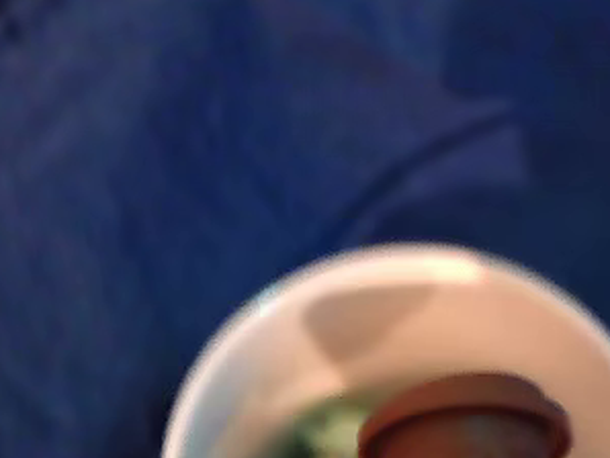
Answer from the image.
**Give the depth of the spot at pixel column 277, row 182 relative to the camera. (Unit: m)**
0.226 m

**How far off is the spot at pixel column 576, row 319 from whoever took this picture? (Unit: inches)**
6.1 in

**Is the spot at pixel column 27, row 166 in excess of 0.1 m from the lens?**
yes

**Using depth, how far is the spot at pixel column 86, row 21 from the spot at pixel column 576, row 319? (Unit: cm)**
13.9 cm

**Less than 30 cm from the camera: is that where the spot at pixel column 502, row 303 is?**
yes

